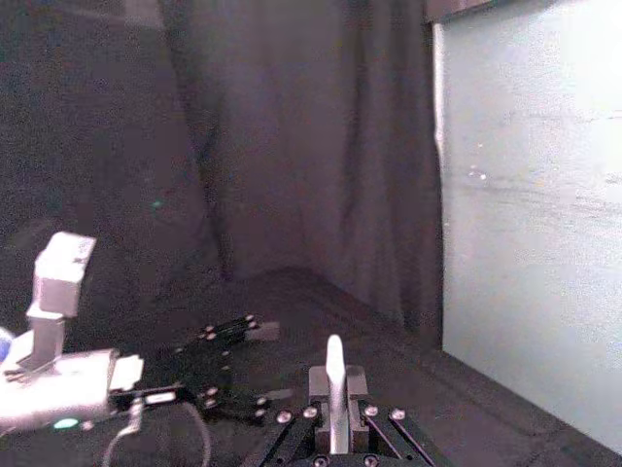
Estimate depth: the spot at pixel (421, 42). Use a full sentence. As far as I can tell, the spot at pixel (421, 42) is 732 millimetres from the camera.
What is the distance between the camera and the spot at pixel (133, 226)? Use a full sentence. Seen from the camera, the spot at pixel (133, 226) lies at a depth of 708 millimetres.
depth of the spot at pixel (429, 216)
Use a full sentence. Relative to the camera, the spot at pixel (429, 216) sits at a depth of 819 millimetres.
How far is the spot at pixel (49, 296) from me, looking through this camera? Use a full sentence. Measured from the camera, the spot at pixel (49, 296) is 237 millimetres away.
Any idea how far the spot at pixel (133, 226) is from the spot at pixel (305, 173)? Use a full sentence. Taking depth into account, the spot at pixel (133, 226) and the spot at pixel (305, 173) are 352 millimetres apart.
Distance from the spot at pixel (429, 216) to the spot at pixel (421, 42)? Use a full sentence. As the crow flies, the spot at pixel (421, 42) to the spot at pixel (429, 216) is 345 millimetres.
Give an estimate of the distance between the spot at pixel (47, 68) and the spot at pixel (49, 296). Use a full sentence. The distance separating the spot at pixel (47, 68) and the spot at pixel (49, 296) is roughly 523 millimetres.
